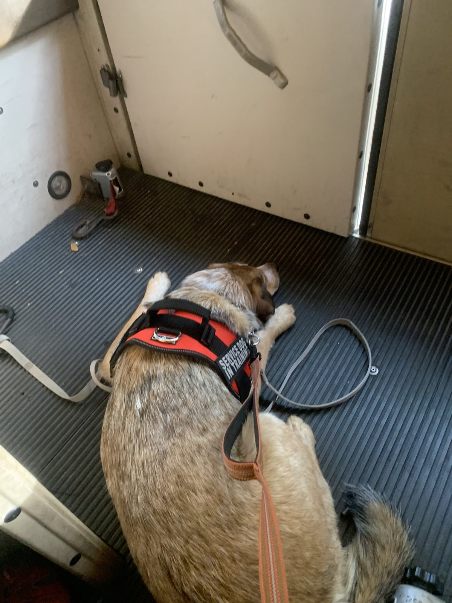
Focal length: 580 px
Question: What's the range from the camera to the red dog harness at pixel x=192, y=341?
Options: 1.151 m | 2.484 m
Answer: 1.151 m

